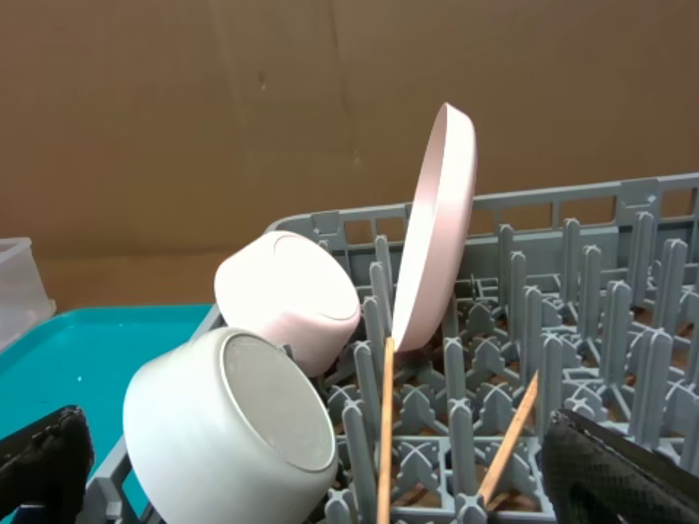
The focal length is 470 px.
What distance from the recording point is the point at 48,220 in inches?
30.90

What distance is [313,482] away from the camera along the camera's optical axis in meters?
0.215

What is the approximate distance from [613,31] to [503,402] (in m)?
0.391

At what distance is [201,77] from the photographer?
1.950 feet

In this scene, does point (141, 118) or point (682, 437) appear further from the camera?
point (141, 118)

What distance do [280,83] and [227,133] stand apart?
0.102 m

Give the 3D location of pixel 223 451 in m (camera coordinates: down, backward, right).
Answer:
(0.079, -0.192, -0.052)

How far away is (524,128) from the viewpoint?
1.767 ft

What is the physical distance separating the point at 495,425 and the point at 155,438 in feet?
0.722

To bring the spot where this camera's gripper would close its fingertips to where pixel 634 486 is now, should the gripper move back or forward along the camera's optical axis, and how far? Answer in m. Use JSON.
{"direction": "back", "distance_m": 0.022}

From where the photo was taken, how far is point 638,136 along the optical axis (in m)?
0.517

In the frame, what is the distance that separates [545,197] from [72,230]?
739 millimetres

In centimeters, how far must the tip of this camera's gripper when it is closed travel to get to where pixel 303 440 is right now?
14.5

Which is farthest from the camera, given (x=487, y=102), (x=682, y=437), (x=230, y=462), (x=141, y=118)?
(x=141, y=118)

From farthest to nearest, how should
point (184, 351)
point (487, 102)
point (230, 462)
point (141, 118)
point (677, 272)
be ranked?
1. point (141, 118)
2. point (487, 102)
3. point (677, 272)
4. point (184, 351)
5. point (230, 462)

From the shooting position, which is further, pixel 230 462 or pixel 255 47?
pixel 255 47

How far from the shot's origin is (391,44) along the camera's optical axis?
0.528 metres

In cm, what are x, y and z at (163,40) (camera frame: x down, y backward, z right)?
(-28.3, -58.3, -23.7)

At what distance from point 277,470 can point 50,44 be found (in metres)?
0.697

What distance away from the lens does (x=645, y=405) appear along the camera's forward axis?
27.7 centimetres

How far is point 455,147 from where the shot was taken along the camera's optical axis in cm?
28.4

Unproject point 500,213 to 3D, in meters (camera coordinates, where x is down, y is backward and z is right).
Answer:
(-0.046, -0.452, 0.139)

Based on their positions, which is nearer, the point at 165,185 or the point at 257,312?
the point at 257,312

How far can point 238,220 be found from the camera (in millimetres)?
682

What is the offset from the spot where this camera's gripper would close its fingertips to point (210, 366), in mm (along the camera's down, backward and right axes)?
(13, -118, -57)

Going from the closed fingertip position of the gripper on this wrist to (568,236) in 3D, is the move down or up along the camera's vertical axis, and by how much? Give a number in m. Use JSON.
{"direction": "up", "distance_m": 0.057}

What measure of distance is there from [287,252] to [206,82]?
13.86 inches
